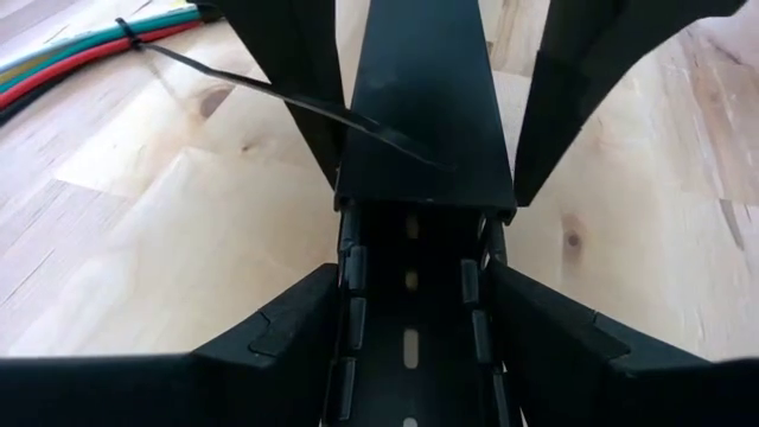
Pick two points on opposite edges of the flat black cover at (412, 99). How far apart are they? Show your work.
Actual size ≈ 4.7 cm
Edges: (353, 94), (498, 107)
Apparent size = √((498 - 353)² + (107 - 94)²) = 146 px
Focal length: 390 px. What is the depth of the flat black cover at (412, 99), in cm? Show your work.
Distance = focal length · actual size / apparent size = 390 · 4.7 / 146 = 12.6 cm
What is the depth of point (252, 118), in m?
0.20
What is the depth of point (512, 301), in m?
0.09
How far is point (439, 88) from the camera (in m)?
0.13
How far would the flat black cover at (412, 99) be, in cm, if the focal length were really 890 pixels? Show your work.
Distance = focal length · actual size / apparent size = 890 · 4.7 / 146 = 28.7 cm
